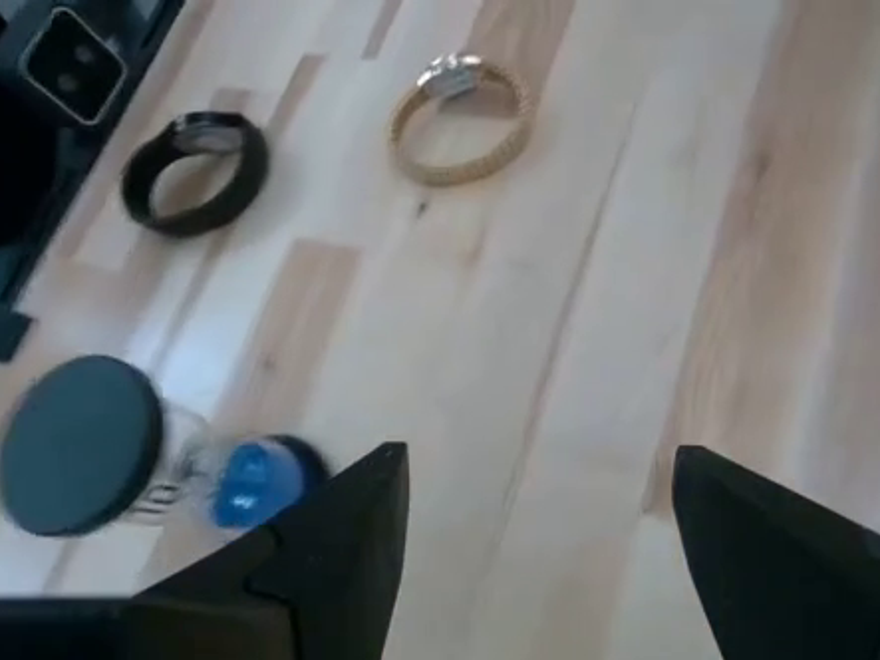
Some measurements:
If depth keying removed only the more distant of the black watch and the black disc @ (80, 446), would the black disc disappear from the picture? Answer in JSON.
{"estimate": "no"}
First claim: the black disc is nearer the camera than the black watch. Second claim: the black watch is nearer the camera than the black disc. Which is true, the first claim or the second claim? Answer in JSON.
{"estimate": "the first claim"}
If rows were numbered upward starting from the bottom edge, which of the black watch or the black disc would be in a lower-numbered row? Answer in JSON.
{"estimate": "the black disc"}
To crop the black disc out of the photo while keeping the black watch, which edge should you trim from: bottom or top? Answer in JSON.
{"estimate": "bottom"}
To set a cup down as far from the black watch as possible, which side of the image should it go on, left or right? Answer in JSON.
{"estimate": "right"}
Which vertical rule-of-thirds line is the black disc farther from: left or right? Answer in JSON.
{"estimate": "right"}
